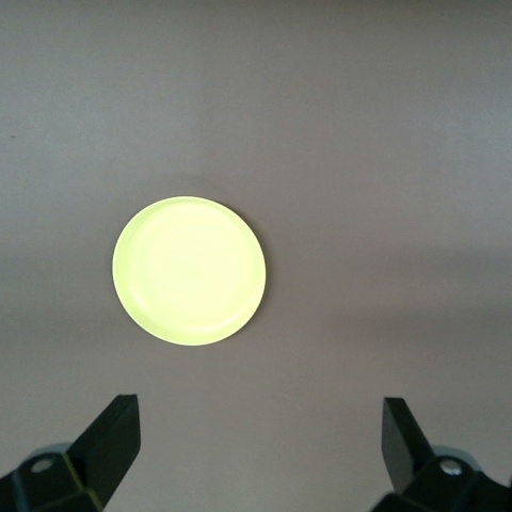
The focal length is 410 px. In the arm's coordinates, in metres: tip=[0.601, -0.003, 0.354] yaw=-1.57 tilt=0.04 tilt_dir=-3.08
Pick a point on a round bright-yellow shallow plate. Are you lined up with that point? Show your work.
Round bright-yellow shallow plate: pixel (191, 270)
Where the gripper would land: (280, 260)
Gap right in the picture ≈ -0.111 m
Gap up in the picture ≈ -0.010 m
Picture right, in the arm's axes = (cos(yaw), sin(yaw)) = (cos(-1.57), sin(-1.57)) = (0.001, -1.000)
Picture up, in the arm's axes = (-sin(yaw), cos(yaw)) = (1.000, 0.001)
Move = gap right × picture right + gap up × picture up = -0.111 × (0.001, -1.000) + (-0.010) × (1.000, 0.001) = (-0.010, 0.111) m
Target = tip + move = (0.601, -0.003) + (-0.010, 0.111) = (0.591, 0.108) m
Distance to move = √((-0.010)² + 0.111²) = 0.111 m
Lined up (within 0.02 m)? 0.111 ≥ 0.02, so no
